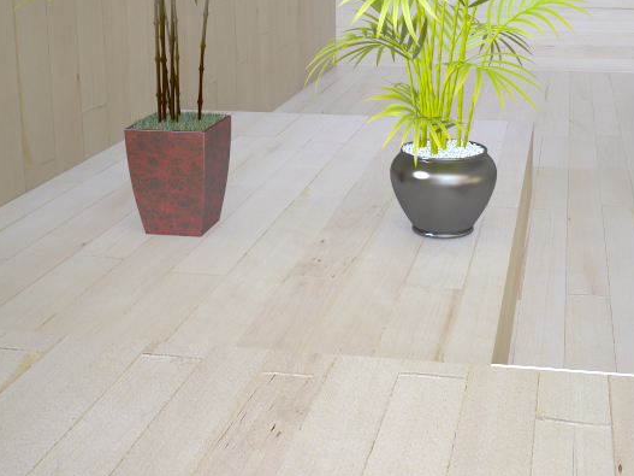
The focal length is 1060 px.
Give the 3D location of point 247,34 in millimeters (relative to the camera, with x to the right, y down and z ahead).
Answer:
(-325, -940, 4892)

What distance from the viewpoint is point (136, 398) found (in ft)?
5.94

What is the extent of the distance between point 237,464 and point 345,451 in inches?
6.3

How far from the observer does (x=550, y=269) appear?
3.11 metres

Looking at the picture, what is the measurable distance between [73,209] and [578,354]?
1341 mm

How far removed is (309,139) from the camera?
3587mm

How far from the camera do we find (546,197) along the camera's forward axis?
3820mm

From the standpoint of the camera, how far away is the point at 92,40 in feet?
10.9

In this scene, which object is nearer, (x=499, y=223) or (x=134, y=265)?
(x=134, y=265)

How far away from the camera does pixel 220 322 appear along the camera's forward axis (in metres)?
2.10

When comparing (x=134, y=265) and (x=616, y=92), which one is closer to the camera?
(x=134, y=265)

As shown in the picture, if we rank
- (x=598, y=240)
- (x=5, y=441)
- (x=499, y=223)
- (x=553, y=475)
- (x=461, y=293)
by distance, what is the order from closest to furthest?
(x=553, y=475)
(x=5, y=441)
(x=461, y=293)
(x=499, y=223)
(x=598, y=240)

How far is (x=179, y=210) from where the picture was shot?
2.58 meters

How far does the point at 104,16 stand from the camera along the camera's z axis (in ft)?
11.2

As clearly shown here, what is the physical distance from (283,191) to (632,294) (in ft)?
3.28

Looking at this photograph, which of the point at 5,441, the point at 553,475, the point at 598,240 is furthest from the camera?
the point at 598,240

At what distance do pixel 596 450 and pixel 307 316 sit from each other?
691 mm

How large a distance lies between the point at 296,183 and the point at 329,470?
5.09ft

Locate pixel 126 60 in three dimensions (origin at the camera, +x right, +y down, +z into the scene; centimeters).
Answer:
(-64, -60, 360)

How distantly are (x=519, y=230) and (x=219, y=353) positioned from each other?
46.5 inches

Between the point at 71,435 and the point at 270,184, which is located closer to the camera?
the point at 71,435

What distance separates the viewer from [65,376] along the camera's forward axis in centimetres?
190

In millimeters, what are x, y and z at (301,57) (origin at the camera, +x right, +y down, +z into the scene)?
(-89, -1005, 5891)
